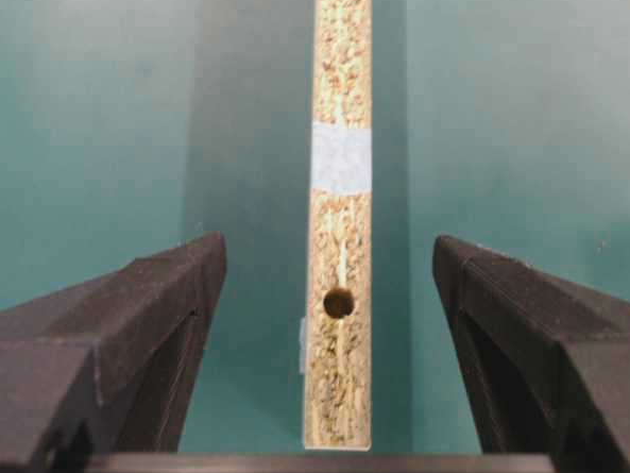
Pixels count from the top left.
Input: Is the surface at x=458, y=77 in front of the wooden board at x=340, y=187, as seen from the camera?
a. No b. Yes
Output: a
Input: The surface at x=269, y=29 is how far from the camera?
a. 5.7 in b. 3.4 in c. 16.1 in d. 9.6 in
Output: d
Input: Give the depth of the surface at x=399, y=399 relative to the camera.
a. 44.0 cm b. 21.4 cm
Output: b
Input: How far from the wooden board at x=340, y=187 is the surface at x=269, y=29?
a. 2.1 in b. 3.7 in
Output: b
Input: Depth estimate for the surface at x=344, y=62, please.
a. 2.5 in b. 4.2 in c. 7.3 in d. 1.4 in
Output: c
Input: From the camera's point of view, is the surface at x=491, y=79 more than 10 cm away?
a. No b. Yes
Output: b
